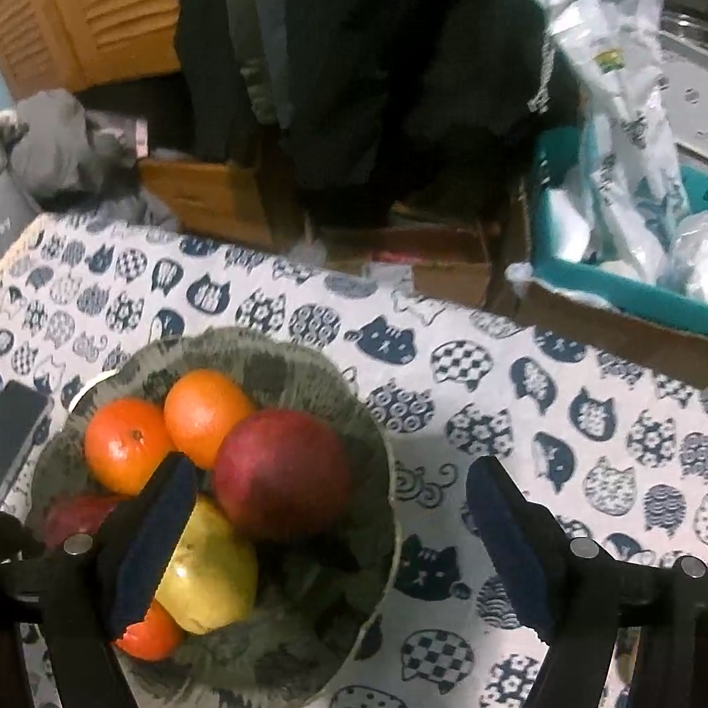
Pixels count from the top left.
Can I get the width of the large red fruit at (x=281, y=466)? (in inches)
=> 2.6 in
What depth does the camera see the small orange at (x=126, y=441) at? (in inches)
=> 8.8 in
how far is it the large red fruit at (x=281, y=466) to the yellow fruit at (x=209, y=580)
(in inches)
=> 2.6 in
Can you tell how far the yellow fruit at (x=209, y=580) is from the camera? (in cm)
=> 17.0 cm
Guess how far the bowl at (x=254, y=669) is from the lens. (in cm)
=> 18.2 cm
